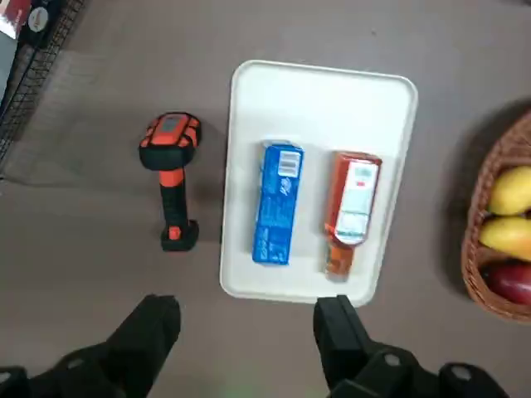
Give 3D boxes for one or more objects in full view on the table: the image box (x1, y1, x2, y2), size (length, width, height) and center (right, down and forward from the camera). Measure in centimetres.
orange black power drill: [139, 112, 202, 251], [18.4, 6.4, 10.0], [-12.0, -2.5, 45.1] cm

